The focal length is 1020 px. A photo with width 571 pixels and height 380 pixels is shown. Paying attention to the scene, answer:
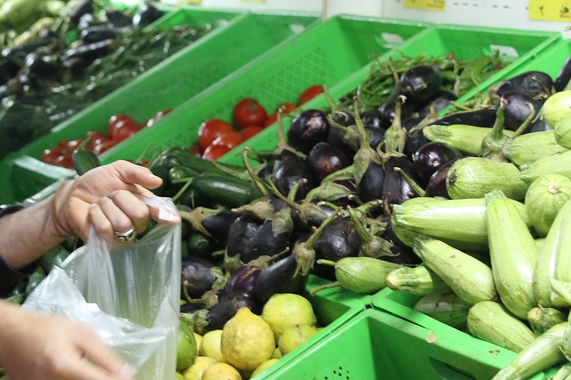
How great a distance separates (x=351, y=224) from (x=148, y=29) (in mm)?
2512

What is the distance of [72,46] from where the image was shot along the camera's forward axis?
4.69 m

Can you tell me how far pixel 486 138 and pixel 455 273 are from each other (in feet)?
1.63

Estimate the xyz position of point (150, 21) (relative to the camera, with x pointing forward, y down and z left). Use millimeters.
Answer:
(4805, -811, 648)

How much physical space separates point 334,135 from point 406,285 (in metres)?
0.83

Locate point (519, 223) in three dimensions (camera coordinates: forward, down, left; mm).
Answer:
(1954, 58, -427)

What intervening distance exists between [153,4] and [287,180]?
252 centimetres

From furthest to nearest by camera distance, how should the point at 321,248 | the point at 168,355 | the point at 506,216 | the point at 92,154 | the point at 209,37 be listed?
1. the point at 209,37
2. the point at 92,154
3. the point at 321,248
4. the point at 506,216
5. the point at 168,355

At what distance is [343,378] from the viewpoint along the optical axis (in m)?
2.09

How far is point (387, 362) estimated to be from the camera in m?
2.10

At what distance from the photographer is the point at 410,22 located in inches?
134

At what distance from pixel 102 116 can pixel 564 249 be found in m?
2.51

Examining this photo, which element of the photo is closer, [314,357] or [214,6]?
[314,357]

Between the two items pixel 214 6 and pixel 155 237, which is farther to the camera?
pixel 214 6

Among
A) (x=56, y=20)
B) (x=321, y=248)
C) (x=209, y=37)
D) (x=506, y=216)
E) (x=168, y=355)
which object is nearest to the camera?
(x=168, y=355)

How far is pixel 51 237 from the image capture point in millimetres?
1684

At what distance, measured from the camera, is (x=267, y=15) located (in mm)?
4156

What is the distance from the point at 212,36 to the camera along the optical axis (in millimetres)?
4133

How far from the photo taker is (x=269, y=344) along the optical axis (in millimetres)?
2222

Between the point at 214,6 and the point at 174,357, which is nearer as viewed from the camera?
the point at 174,357

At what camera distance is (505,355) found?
178cm

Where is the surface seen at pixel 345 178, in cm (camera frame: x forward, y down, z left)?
(254, -3, -15)

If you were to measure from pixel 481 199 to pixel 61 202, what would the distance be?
33.9 inches
